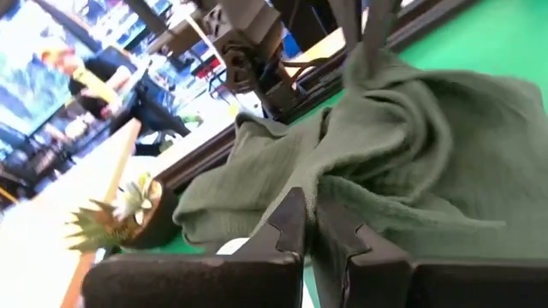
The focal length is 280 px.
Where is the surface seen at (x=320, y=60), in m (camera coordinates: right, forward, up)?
(0.065, 0.410, 0.143)

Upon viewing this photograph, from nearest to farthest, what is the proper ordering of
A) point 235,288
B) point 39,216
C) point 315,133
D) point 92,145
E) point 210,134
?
point 235,288 < point 315,133 < point 210,134 < point 39,216 < point 92,145

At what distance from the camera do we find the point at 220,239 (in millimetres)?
296

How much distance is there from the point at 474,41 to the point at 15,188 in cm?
228.7

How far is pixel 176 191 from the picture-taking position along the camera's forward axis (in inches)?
17.98

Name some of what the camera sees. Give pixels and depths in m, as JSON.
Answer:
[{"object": "small pineapple-like ornament", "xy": [116, 215], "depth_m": 0.338}]

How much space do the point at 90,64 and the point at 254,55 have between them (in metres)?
2.490

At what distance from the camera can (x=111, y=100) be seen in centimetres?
179.6

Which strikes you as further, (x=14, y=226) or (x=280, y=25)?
(x=14, y=226)

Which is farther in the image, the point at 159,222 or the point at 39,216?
the point at 39,216

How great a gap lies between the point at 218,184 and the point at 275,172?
0.196 feet

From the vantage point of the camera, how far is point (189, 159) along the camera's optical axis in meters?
0.487

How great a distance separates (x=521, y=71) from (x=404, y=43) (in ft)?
0.445

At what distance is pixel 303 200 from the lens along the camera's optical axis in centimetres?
9.6

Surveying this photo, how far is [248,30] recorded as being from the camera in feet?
1.036

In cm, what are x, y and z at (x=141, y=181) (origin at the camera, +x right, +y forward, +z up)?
(-17.8, 36.4, -3.3)

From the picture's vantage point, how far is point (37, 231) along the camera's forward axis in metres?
0.714

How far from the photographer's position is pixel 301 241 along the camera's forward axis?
68 mm
